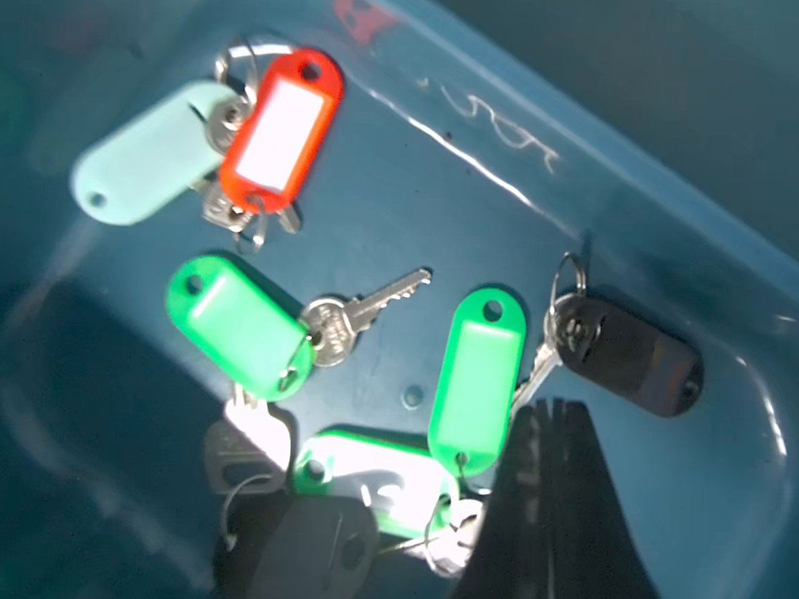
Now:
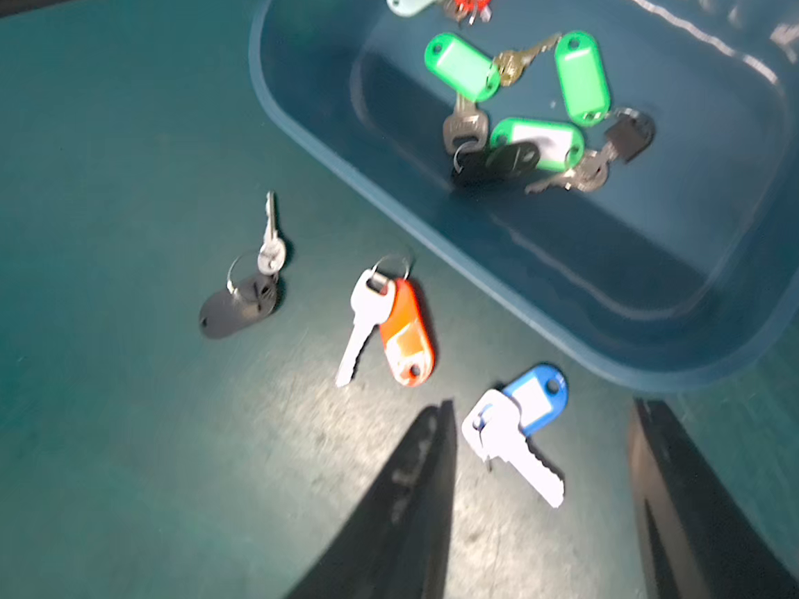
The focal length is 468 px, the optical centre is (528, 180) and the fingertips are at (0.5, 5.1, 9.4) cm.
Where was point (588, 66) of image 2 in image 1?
[498, 359]
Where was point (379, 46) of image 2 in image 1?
[78, 266]
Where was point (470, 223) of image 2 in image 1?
out of view
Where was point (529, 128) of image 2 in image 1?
[366, 453]
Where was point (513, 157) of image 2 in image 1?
[329, 539]
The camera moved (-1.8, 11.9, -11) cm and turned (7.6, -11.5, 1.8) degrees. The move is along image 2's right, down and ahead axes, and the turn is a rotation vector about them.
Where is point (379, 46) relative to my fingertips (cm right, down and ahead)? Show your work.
Same point in image 1: (78, 266)
Lens distortion: small
Corrected for the turn = (78, 266) rotated by (-7.6, 11.5, -1.8) degrees = (224, 325)
Shift in y = 325 - 46 = 279 px
Pixels from centre = 325 - 180 = 145 px
Depth = (focal length · move down - pixels from centre · move ahead) / shift = (468 · 11.9 - 145 · (-11)) / 279 = (5569.2 - (-1595)) / 279 = 7164.2 / 279 = 25.7 cm
Right of the camera ≈ -8.2 cm
Down from the camera ≈ -6.9 cm
From the fingertips = (right, down, depth) - fingertips = (-8.2, -6.9, 25.7) - (0.5, 5.1, 9.4) = (-8.7, -12.0, 16.3) cm
Between the fingers? no
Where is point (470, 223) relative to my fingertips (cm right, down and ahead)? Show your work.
Same point in image 1: out of view, so can't triangulate
Estimated depth ≈ 23.1 cm
Right of the camera ≈ -2.9 cm
Down from the camera ≈ 1.9 cm
From the fingertips = (right, down, depth) - fingertips = (-2.9, 1.9, 23.1) - (0.5, 5.1, 9.4) = (-3.4, -3.2, 13.7) cm
Between the fingers? no
